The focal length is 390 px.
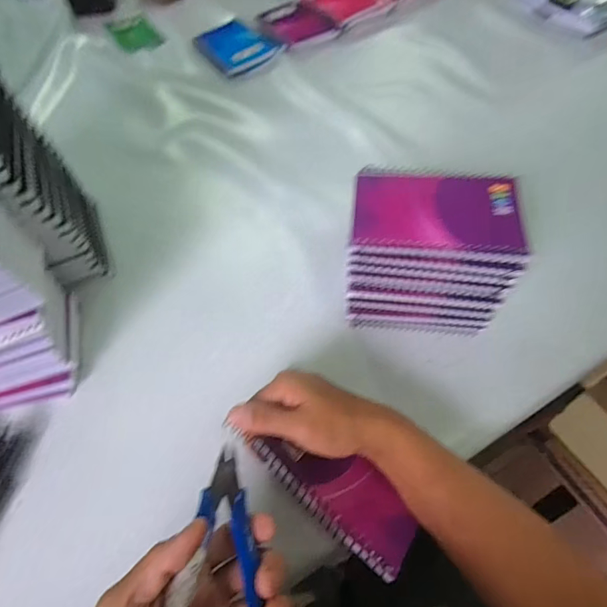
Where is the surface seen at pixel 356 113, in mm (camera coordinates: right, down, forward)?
(76, -273, 559)

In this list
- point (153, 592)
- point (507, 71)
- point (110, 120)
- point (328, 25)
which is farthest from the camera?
point (328, 25)

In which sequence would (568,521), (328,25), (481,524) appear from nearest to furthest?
(481,524)
(328,25)
(568,521)

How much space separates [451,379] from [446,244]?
0.131 m

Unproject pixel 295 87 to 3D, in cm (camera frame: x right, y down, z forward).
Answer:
(-1.3, -32.8, 59.2)

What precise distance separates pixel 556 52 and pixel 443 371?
0.571 meters

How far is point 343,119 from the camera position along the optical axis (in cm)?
55.7

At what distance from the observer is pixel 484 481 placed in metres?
0.273

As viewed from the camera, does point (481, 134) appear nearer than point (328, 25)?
Yes

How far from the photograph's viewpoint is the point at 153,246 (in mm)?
451

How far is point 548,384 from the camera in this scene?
373 millimetres

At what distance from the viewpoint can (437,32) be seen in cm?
64.2

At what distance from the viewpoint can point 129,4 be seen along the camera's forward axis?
748 millimetres

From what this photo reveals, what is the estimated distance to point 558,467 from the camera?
83.1cm

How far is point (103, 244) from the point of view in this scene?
0.445 m

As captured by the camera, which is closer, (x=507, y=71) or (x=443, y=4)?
(x=507, y=71)

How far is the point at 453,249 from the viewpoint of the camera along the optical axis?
28.4cm

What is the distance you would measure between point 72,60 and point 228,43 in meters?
0.256

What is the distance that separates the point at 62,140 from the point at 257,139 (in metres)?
0.244

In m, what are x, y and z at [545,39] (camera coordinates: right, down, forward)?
(0.378, -0.412, 0.607)

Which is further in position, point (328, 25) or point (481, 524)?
point (328, 25)

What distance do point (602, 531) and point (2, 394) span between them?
1.058 meters

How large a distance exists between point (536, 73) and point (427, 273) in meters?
0.492
